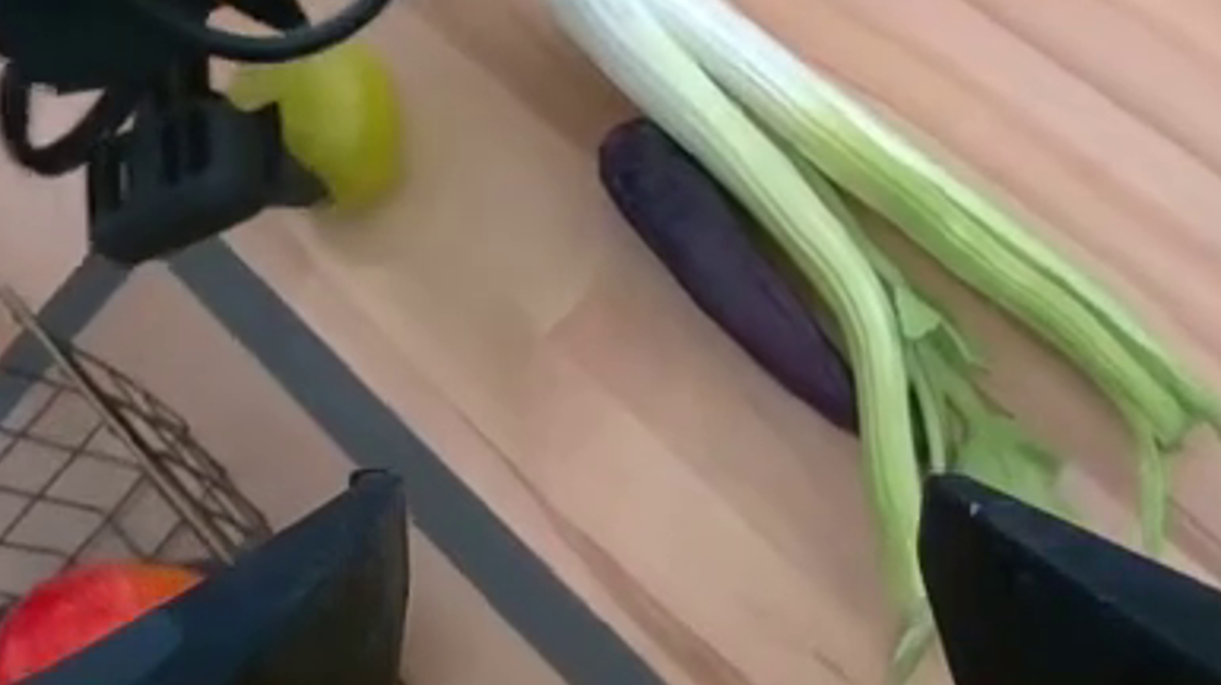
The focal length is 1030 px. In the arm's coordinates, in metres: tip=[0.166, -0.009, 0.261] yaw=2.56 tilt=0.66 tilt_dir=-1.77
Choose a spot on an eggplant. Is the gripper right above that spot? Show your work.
Eggplant: pixel (734, 280)
Where the gripper would land: (834, 574)
Gap right in the image ~ -0.029 m
Gap up in the image ~ 0.104 m
Image right, in the arm's axes = (cos(yaw), sin(yaw)) = (cos(2.56), sin(2.56)) = (-0.836, 0.549)
Image up, in the arm's axes = (-sin(yaw), cos(yaw)) = (-0.549, -0.836)
Move = gap right * image right + gap up * image up = -0.029 * (-0.836, 0.549) + 0.104 * (-0.549, -0.836) = (-0.033, -0.103) m
New position = tip + move = (0.166, -0.009) + (-0.033, -0.103) = (0.133, -0.112) m
Distance to move = sqrt((-0.033)**2 + (-0.103)**2) = 0.108 m
Lined up (within 0.02 m)? 0.108 >= 0.02, so no
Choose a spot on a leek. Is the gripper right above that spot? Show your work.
Leek: pixel (848, 172)
Where the gripper would land: (834, 574)
Gap right in the image ~ 0.014 m
Gap up in the image ~ 0.140 m
Image right, in the arm's axes = (cos(yaw), sin(yaw)) = (cos(2.56), sin(2.56)) = (-0.836, 0.549)
Image up, in the arm's axes = (-sin(yaw), cos(yaw)) = (-0.549, -0.836)
Move = gap right * image right + gap up * image up = 0.014 * (-0.836, 0.549) + 0.140 * (-0.549, -0.836) = (-0.089, -0.109) m
New position = tip + move = (0.166, -0.009) + (-0.089, -0.109) = (0.077, -0.118) m
Distance to move = sqrt((-0.089)**2 + (-0.109)**2) = 0.141 m
Lined up (within 0.02 m)? 0.141 >= 0.02, so no
